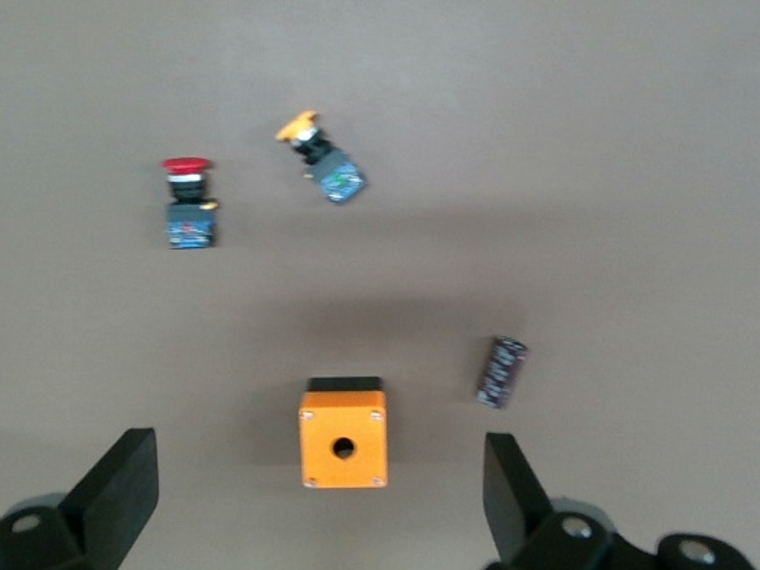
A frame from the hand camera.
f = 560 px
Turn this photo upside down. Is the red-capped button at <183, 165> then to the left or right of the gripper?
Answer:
right
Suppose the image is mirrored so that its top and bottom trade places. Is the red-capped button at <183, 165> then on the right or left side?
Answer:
left
